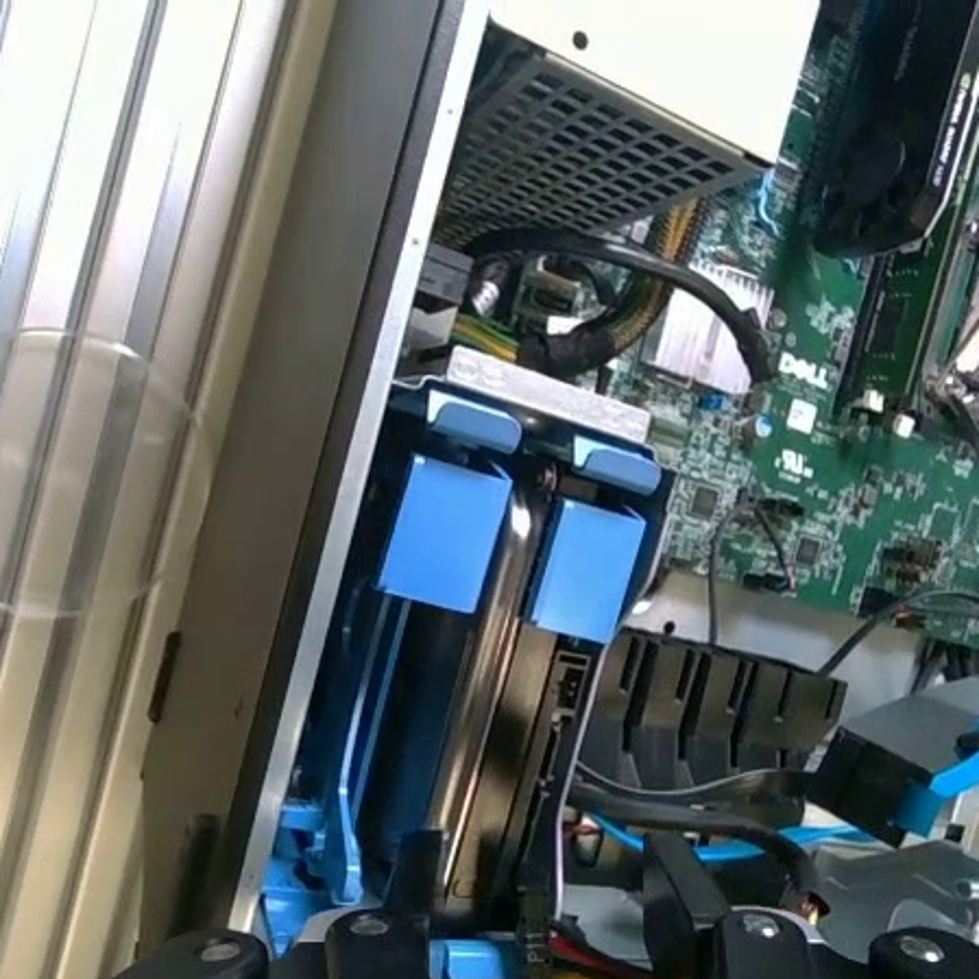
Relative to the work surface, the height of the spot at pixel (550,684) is 6 inches.
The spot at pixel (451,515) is 6 inches above the work surface.
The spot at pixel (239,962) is 9 inches above the work surface.
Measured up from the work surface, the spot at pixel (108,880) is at 0 inches.
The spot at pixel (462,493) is 6 inches above the work surface.
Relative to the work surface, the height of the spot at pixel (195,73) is 0 inches.
